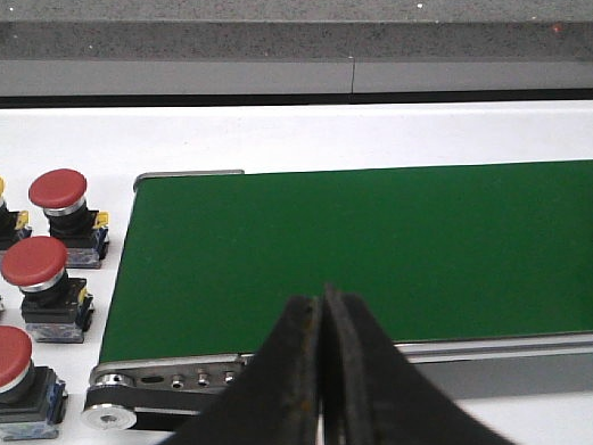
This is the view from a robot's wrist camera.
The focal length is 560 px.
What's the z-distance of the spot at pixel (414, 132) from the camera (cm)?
55.9 cm.
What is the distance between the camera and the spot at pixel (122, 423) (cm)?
30.4 cm.
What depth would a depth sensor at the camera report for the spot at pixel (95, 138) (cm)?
55.6 cm.
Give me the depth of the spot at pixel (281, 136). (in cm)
55.8 cm.
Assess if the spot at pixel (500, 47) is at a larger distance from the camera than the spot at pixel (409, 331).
Yes.
